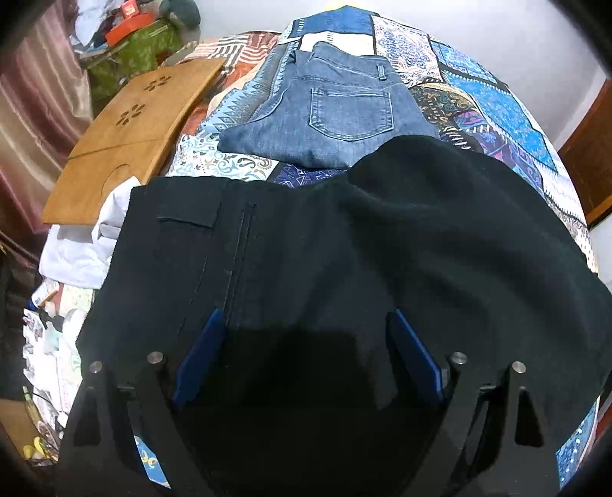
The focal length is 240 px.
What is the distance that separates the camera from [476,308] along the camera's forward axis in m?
0.094

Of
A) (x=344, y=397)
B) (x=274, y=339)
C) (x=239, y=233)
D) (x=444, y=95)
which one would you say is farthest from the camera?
(x=444, y=95)

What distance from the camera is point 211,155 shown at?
0.692 feet

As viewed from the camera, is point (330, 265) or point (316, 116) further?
point (316, 116)

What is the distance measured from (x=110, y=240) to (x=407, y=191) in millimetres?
328

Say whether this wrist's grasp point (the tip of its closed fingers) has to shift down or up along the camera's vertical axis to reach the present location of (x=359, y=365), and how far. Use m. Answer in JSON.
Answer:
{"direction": "down", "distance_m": 0.022}

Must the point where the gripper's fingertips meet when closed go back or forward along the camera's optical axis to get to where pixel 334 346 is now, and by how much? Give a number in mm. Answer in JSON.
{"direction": "back", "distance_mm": 24}

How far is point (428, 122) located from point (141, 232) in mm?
320

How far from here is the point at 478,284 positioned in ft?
0.320

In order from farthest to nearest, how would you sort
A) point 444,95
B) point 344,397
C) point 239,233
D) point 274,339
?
point 444,95
point 239,233
point 274,339
point 344,397

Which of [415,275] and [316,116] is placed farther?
[316,116]

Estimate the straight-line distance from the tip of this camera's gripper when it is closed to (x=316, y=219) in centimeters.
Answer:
5.3

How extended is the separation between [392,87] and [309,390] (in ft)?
1.321

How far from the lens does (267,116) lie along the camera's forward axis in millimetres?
260

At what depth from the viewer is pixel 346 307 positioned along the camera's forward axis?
0.115 meters

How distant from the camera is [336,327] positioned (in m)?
0.111

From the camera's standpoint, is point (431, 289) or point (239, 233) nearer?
point (431, 289)

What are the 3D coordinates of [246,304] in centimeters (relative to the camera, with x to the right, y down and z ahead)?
(-3.4, 3.2, 12.4)

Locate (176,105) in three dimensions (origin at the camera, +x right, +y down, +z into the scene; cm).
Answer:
(-25.8, -28.0, 34.8)

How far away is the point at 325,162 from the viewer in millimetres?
232

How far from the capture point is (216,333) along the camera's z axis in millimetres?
99

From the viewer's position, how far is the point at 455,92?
0.257m

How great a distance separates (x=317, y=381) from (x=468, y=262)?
0.098 metres

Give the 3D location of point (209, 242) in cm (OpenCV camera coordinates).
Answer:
(-6.4, -0.3, 14.3)

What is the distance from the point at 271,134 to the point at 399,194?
0.167 m

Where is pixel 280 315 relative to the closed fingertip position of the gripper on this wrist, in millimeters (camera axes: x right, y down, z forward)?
(-14, 1, -12)

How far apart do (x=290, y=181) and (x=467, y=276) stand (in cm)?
17.7
